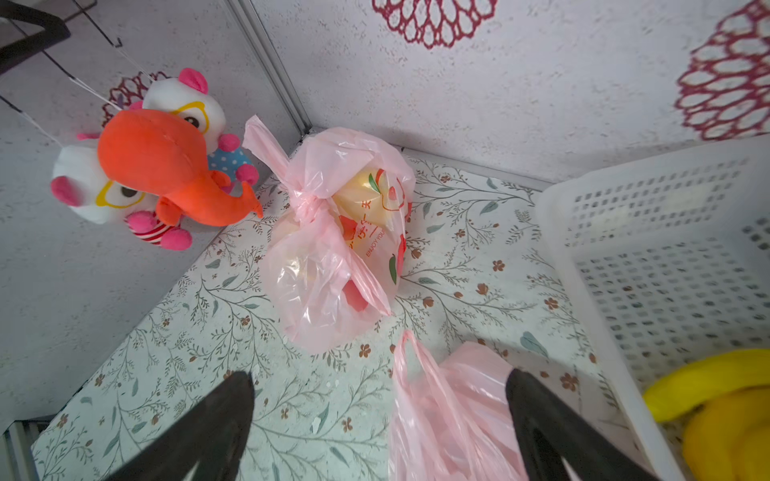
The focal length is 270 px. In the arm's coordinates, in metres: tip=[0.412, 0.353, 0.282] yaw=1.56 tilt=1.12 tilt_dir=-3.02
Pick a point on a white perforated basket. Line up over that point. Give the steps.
White perforated basket: pixel (656, 229)
Where the gripper would land: (445, 430)
Error right in the image ≈ 0.283 m
Error up in the image ≈ 0.190 m
Image right, in the arm's axes = (cos(yaw), sin(yaw)) = (cos(1.56), sin(1.56)) = (0.011, 1.000)
Image up, in the arm's axes = (-sin(yaw), cos(yaw)) = (-1.000, 0.011)
Move = error right * image right + error up * image up = 0.283 * (0.011, 1.000) + 0.190 * (-1.000, 0.011) = (-0.187, 0.285) m
Target = tip + move = (0.412, 0.353) + (-0.187, 0.285) = (0.225, 0.638) m
Distance to move = sqrt((-0.187)^2 + 0.285^2) = 0.341 m
Lined up already (within 0.02 m)? 0.341 >= 0.02, so no
